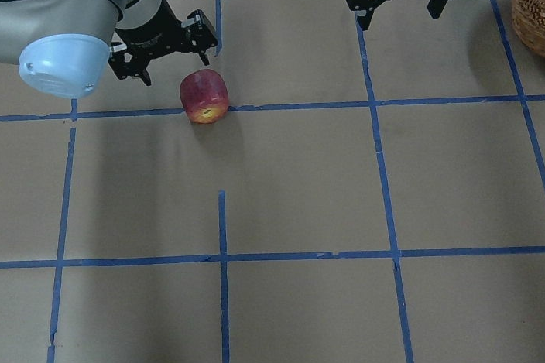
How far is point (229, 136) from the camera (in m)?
0.865
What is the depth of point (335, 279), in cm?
76.7
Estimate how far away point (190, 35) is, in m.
0.735
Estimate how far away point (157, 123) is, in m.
0.878
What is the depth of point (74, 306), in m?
0.770
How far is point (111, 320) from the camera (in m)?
0.758
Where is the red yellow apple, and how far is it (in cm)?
(203, 93), 82.7 cm
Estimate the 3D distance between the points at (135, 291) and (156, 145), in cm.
22.6
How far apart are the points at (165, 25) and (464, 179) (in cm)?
51.1
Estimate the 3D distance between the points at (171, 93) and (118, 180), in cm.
17.1
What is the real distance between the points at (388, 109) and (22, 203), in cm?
59.9
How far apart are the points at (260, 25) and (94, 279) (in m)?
0.500
